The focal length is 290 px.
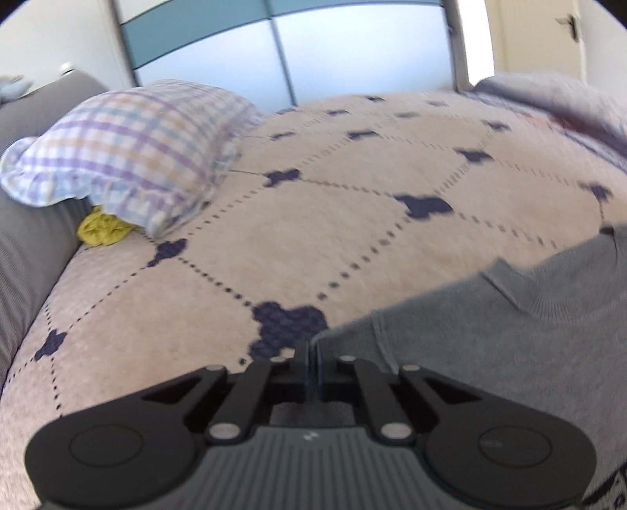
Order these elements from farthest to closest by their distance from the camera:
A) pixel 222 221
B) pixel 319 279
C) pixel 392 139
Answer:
pixel 392 139 → pixel 222 221 → pixel 319 279

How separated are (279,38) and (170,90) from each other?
894mm

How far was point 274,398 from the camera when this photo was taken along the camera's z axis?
0.093 meters

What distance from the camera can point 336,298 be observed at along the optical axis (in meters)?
0.222

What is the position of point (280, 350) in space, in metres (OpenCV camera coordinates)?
(-0.020, 0.051, 0.195)

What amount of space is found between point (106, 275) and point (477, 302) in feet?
1.404

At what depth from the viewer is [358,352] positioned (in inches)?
6.66

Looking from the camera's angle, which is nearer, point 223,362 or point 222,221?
point 223,362

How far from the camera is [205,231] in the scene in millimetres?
353

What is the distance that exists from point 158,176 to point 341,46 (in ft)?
3.973

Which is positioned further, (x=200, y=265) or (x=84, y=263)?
(x=84, y=263)

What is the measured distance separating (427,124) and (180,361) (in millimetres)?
611

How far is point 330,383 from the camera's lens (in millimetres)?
96

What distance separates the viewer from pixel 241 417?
65mm

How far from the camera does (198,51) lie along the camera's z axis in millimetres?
1008

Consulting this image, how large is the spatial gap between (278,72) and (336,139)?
0.941m

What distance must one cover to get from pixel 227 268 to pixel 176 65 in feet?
4.532

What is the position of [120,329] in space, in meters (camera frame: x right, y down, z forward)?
(-0.189, 0.053, 0.243)

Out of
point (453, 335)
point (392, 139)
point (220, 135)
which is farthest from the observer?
point (220, 135)

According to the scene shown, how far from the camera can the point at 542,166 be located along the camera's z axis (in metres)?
0.331

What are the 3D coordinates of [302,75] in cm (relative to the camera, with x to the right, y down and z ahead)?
(-3.8, -94.3, 114.9)

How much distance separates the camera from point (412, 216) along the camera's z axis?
28.5 cm

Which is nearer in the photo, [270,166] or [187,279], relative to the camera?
[187,279]
